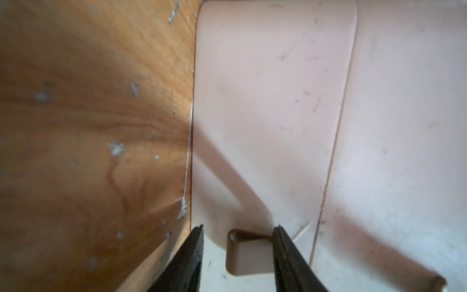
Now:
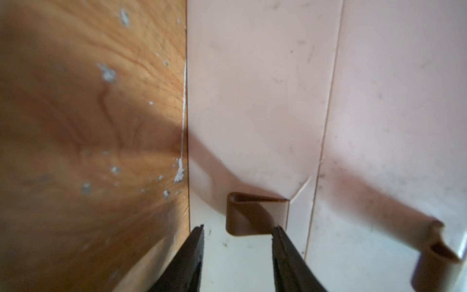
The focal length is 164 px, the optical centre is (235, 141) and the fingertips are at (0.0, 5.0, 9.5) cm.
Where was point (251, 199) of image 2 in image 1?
[251, 237]
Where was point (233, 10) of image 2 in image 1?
[241, 58]
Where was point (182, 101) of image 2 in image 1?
[187, 142]
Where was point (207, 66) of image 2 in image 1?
[213, 109]
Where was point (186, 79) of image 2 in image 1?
[192, 119]
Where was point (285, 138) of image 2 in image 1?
[287, 185]
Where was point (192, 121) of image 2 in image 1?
[197, 160]
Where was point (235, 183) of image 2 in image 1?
[236, 220]
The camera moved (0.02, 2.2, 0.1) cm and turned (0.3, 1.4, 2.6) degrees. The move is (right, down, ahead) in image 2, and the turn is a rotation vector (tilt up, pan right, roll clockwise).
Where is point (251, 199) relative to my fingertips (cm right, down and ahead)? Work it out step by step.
In image 1: (251, 237)
Lens distortion: small
Corrected for the turn = (251, 237) rotated by (-0.3, -1.4, -2.6) degrees = (251, 237)
Disparity in y = 237 − 199 = 38 px
Pixels from centre = 237 − 141 = 96 px
Depth = (focal length × move down − pixels from centre × move ahead) / disparity = (164 × 2.2 − 96 × 0.1) / 38 = (360.8 − 9.6) / 38 = 351.2 / 38 = 9.2 cm
Right of the camera ≈ 0.9 cm
Down from the camera ≈ 3.1 cm
Offset = (right, down, depth) − fingertips = (0.9, 3.1, 9.2) − (0.0, 5.0, 9.5) = (0.9, -1.9, -0.3) cm
Between the fingers? no
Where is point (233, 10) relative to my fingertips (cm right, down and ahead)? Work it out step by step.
In image 1: (241, 58)
Lens distortion: small
Corrected for the turn = (241, 58) rotated by (-0.3, -1.4, -2.6) degrees = (233, 59)
Disparity in y = 59 − 10 = 49 px
Pixels from centre = 59 − 141 = -82 px
Depth = (focal length × move down − pixels from centre × move ahead) / disparity = (164 × 2.2 − (-82) × 0.1) / 49 = (360.8 − (-8.2)) / 49 = 369 / 49 = 7.5 cm
Right of the camera ≈ -0.1 cm
Down from the camera ≈ -5.7 cm
Offset = (right, down, depth) − fingertips = (-0.1, -5.7, 7.5) − (0.0, 5.0, 9.5) = (-0.1, -10.7, -2.0) cm
Between the fingers? no
